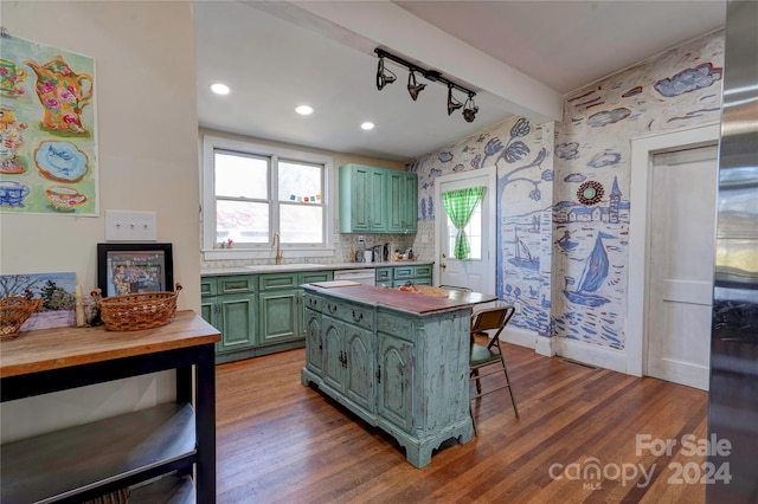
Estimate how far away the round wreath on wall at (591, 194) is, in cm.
343.2
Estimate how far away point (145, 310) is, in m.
1.138
